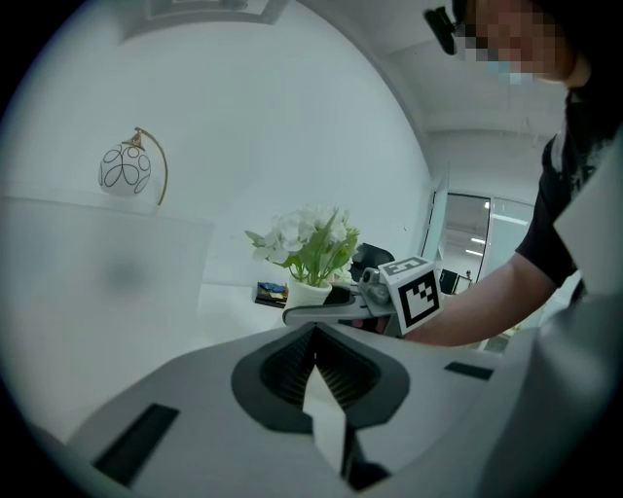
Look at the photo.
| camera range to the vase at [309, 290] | 16.9 cm |
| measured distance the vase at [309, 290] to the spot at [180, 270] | 17.5 cm |
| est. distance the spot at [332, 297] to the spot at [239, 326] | 26.2 cm |
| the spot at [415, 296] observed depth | 14.5 cm |
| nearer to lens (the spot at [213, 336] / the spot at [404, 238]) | the spot at [213, 336] |
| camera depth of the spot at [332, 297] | 23.3 cm |
